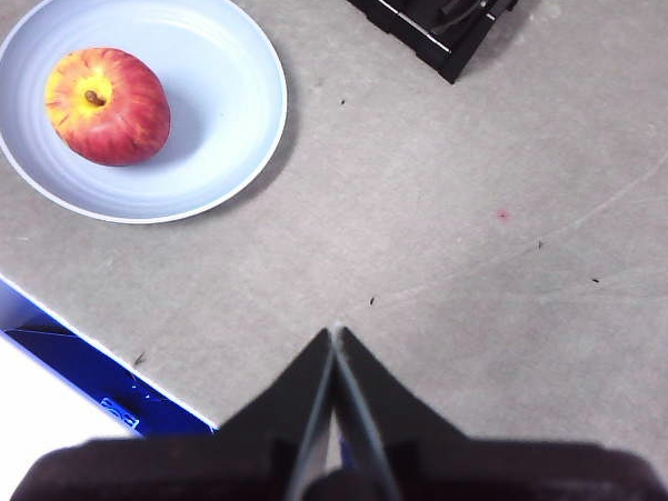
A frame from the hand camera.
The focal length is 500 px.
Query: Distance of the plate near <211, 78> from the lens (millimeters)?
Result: About 392 millimeters
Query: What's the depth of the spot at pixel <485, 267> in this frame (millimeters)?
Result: About 388 millimeters
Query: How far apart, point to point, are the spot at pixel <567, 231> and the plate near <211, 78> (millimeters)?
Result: About 310 millimeters
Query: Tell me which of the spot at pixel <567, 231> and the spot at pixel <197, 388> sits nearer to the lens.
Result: The spot at pixel <197, 388>
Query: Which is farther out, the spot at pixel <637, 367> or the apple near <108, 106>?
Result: The spot at pixel <637, 367>
